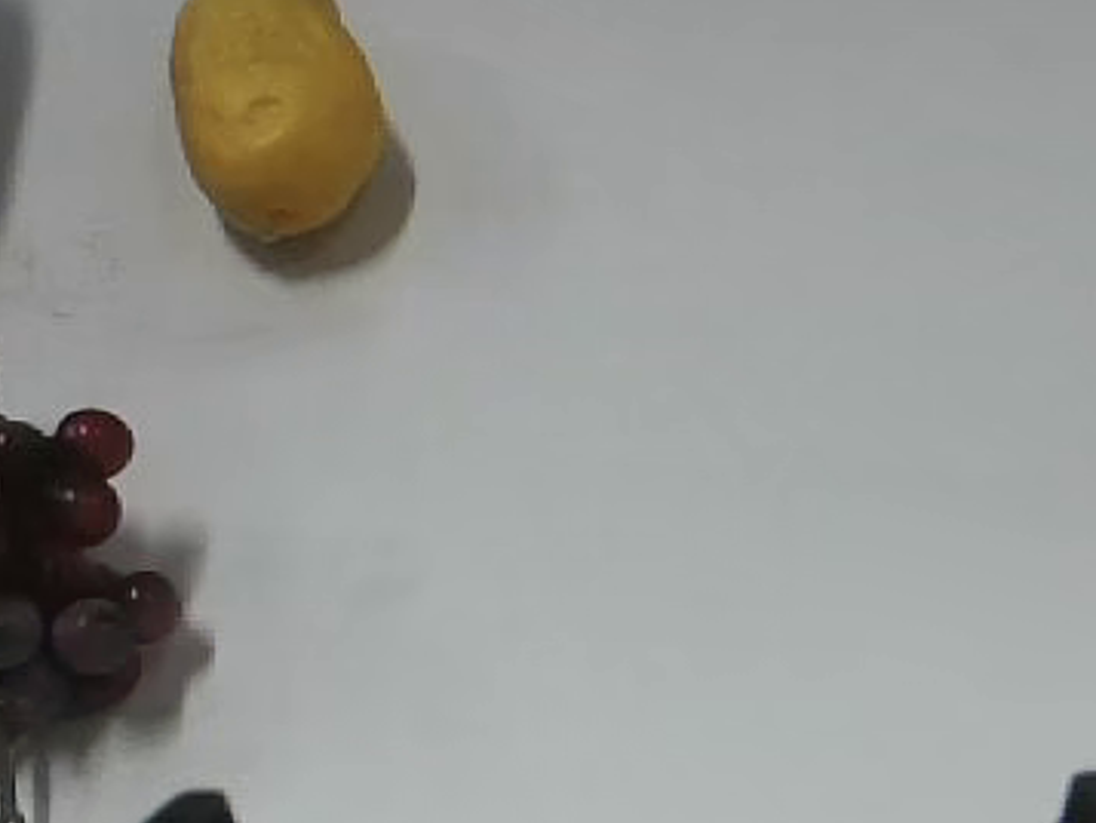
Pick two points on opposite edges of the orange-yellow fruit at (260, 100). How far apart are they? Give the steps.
Actual size: about 5.7 cm
Edges: (179, 131), (365, 61)
Size in the image = sqrt((365 - 179)^2 + (131 - 61)^2) = 199 px
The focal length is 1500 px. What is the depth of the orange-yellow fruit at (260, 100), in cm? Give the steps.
Distance from the camera = focal length * actual size / size in the image = 1500 * 5.7 / 199 = 43.0 cm
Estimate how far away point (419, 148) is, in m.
0.50
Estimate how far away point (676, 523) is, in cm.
41.1
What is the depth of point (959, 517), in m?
0.42
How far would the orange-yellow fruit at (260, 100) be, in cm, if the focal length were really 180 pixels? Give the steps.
Distance from the camera = focal length * actual size / size in the image = 180 * 5.7 / 199 = 5.2 cm
